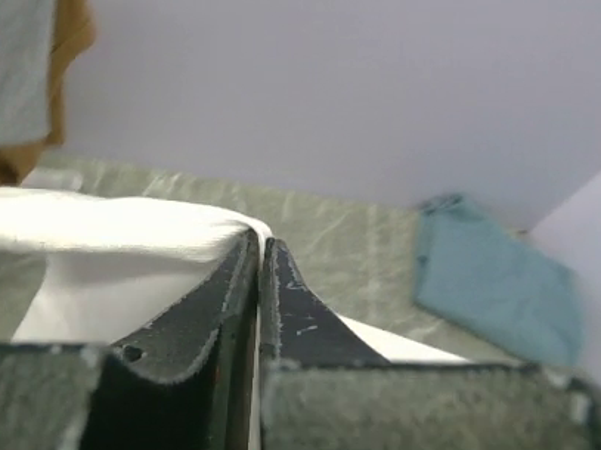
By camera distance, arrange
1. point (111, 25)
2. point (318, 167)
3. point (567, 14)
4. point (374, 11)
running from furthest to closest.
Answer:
point (318, 167) > point (567, 14) > point (374, 11) > point (111, 25)

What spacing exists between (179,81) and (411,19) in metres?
0.287

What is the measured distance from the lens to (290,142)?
2.653ft

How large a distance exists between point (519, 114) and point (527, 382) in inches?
34.61

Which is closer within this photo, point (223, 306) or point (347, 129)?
point (223, 306)

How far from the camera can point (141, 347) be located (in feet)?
0.259

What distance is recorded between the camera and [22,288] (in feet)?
2.062

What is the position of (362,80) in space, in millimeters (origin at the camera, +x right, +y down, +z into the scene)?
(80, -187, 735)

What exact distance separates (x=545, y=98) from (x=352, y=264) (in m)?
0.367

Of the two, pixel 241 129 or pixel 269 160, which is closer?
pixel 241 129

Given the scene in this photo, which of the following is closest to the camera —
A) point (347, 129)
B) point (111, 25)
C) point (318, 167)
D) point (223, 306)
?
point (223, 306)

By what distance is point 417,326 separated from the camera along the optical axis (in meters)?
0.851

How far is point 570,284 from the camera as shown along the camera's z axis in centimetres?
100.4

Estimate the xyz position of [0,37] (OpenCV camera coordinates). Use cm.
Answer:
(-21.2, -13.2, 39.2)

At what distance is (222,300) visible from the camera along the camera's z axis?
0.329 feet

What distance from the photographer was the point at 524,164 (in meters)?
0.943

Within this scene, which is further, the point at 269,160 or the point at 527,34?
the point at 269,160

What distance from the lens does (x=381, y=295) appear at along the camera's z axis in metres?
0.854

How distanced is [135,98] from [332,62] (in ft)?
0.813

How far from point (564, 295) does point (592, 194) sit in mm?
187

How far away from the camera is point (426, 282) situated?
0.877m

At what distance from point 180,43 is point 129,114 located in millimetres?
129

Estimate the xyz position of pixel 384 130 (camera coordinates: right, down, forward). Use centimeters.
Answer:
(12.0, -13.5, 82.0)
